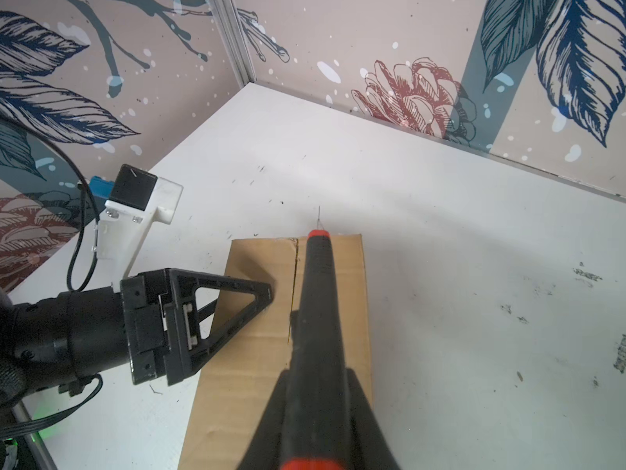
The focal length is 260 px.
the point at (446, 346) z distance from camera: 13.1 in
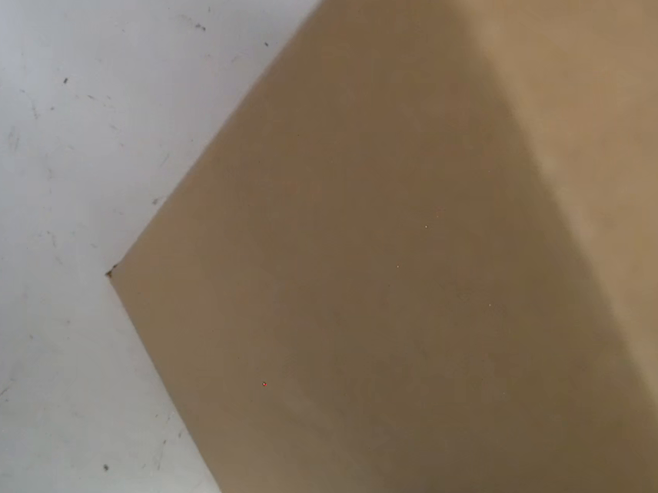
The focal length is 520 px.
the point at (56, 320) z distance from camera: 6.5 in
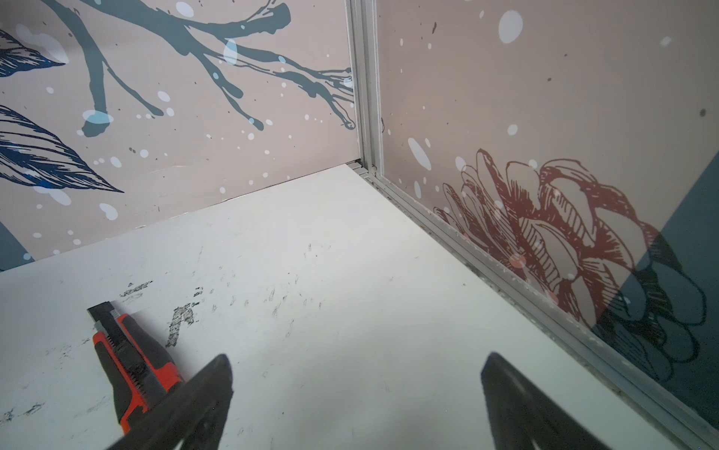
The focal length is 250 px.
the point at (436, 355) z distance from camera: 8.0 in
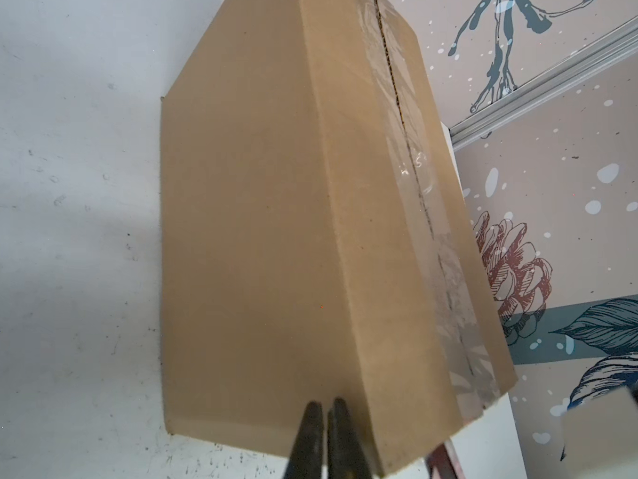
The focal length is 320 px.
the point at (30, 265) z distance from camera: 7.0 in
